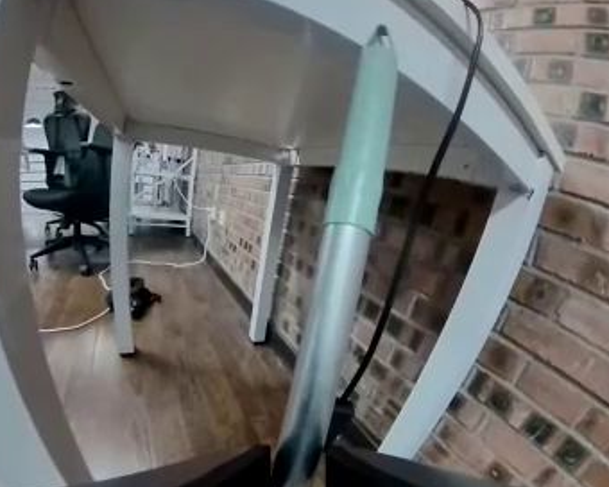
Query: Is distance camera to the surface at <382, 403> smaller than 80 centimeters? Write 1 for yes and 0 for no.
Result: 1
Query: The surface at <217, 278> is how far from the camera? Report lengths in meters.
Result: 1.686 meters.
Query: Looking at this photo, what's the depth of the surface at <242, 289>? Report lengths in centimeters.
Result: 134.7 centimeters.
